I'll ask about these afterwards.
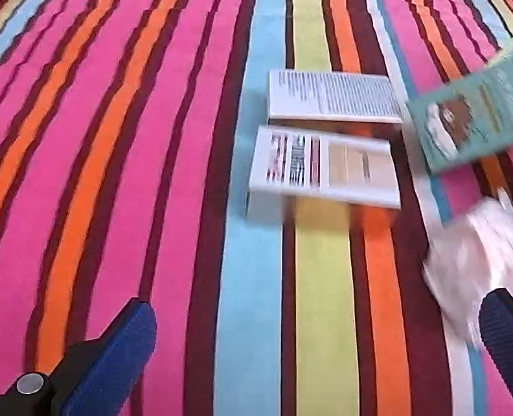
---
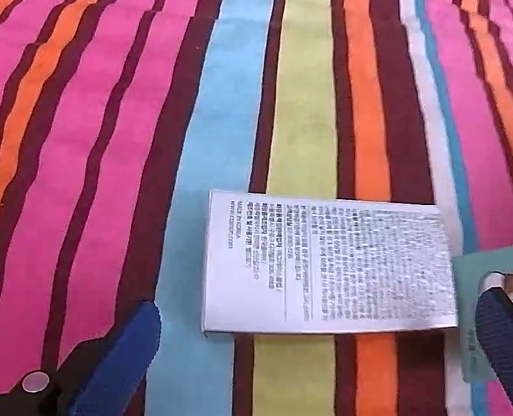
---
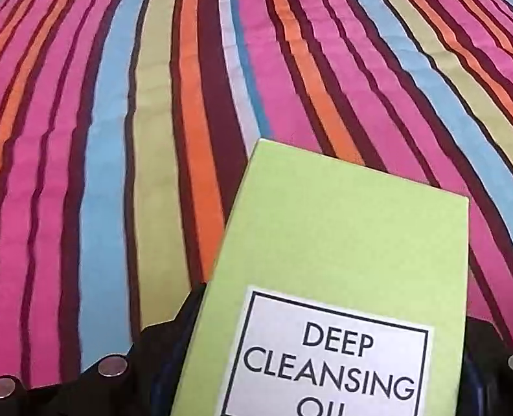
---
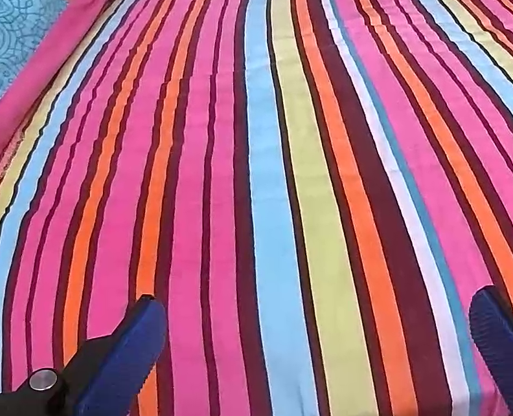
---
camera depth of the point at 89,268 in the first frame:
7.9 inches.
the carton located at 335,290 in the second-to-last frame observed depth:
3.3 inches.
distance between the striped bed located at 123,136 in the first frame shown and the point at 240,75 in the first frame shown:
3.9 inches.
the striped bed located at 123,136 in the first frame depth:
9.8 inches.
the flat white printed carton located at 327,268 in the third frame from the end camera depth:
4.8 inches.
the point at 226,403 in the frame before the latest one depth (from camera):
2.8 inches.
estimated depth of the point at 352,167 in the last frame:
13.1 inches.
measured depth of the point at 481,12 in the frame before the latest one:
16.0 inches.
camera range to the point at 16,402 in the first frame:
2.6 inches.
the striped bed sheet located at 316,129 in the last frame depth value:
14.5 inches.
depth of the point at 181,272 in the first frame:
7.9 inches.
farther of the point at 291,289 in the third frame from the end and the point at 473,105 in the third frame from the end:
The point at 473,105 in the third frame from the end.
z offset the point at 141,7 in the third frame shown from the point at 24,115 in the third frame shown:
3.6 inches.
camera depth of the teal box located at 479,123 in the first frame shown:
7.7 inches.
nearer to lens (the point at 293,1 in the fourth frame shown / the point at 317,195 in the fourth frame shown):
The point at 317,195 in the fourth frame shown.
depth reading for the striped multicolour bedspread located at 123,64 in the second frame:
7.3 inches.
